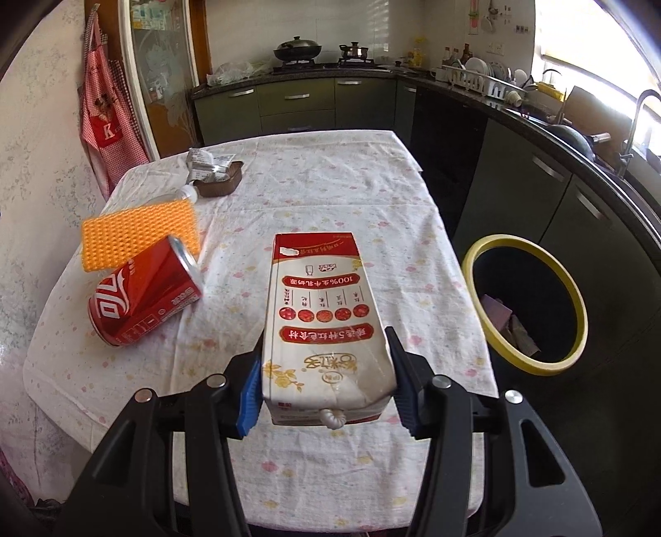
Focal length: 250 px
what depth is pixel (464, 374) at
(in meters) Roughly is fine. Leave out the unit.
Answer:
0.16
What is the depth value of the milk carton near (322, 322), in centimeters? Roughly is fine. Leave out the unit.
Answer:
11
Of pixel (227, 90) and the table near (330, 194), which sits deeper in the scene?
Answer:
pixel (227, 90)
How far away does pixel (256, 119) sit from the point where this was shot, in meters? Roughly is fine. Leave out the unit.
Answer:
1.32
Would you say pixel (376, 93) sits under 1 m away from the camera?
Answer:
no
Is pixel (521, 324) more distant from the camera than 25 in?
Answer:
no
